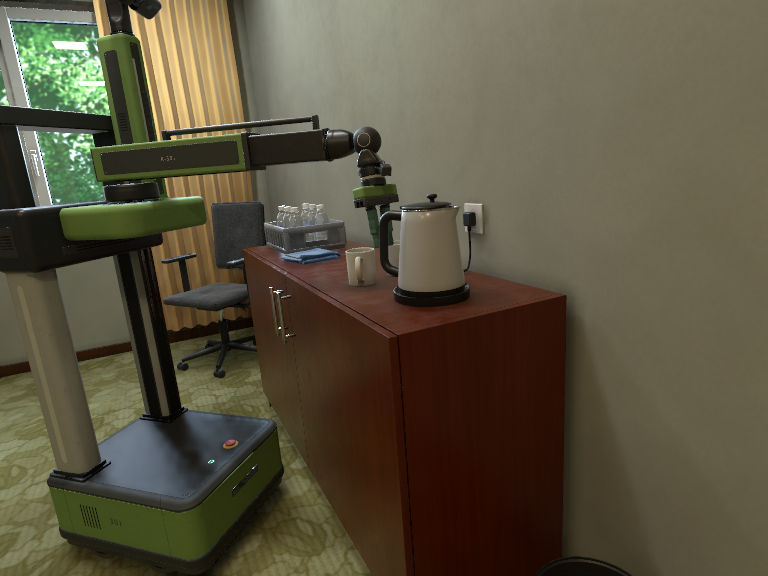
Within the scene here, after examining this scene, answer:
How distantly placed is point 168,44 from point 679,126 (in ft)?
10.558

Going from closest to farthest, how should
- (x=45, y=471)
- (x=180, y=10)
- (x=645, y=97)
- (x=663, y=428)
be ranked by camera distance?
(x=645, y=97), (x=663, y=428), (x=45, y=471), (x=180, y=10)

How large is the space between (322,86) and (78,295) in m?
2.209

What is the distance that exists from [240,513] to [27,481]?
42.20 inches

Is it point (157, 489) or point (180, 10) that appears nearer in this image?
point (157, 489)

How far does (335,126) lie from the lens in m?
2.196

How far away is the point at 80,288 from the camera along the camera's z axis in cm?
318.6

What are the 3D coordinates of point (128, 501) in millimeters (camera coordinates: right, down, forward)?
(-717, 599, 1350)

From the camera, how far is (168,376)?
175.1 centimetres

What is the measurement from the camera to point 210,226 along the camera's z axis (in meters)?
3.420

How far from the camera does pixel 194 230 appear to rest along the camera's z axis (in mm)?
3355

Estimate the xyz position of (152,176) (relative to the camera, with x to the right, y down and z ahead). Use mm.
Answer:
(-629, -303, 1306)

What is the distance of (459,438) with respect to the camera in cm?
101.9

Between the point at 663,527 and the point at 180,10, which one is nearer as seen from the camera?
the point at 663,527

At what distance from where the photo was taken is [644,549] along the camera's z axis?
40.82 inches

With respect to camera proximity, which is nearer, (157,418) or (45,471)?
(157,418)

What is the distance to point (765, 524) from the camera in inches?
31.65

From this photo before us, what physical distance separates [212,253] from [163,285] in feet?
1.289

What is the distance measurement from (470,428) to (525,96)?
76.8cm

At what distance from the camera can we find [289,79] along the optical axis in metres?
2.682

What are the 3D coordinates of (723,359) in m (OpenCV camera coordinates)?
(0.579, 0.122, 0.820)

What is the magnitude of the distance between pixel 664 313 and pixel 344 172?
157.9 centimetres

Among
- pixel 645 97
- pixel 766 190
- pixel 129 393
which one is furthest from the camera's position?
pixel 129 393
